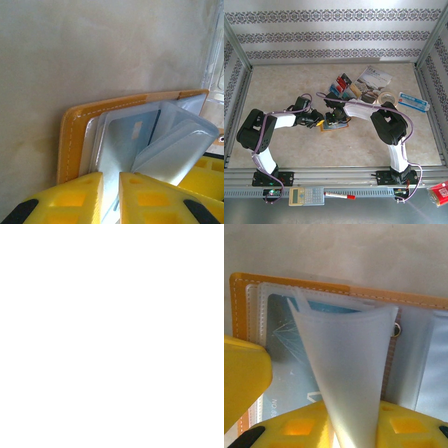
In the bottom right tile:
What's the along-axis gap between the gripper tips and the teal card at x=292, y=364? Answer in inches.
Looks like 0.4in.
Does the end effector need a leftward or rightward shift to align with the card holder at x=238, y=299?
Left, I think.
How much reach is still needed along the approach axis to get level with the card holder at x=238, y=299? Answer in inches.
1.0in or so.
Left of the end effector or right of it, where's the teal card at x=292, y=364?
Left, as far as I can tell.
